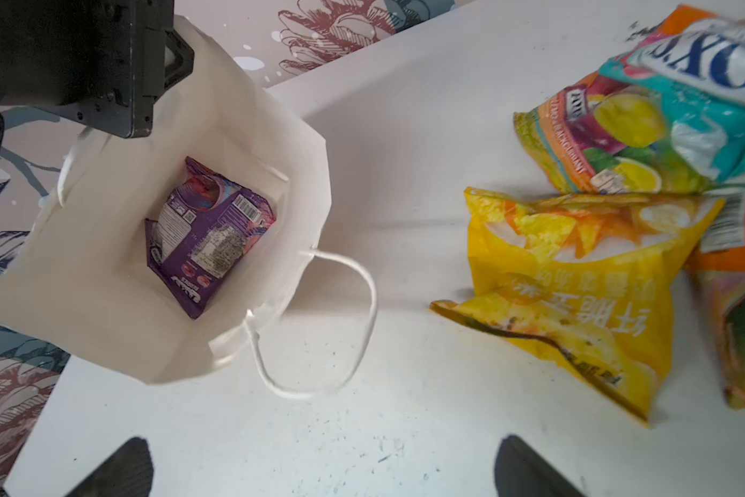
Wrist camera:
### Relative position in the image: is the yellow packet located at [574, 275] right or left of the teal packet located at [724, 98]?
Left

### Where is the teal packet located at [724, 98] vertically in the frame compared to the yellow packet located at [574, 275], up or down?
Up

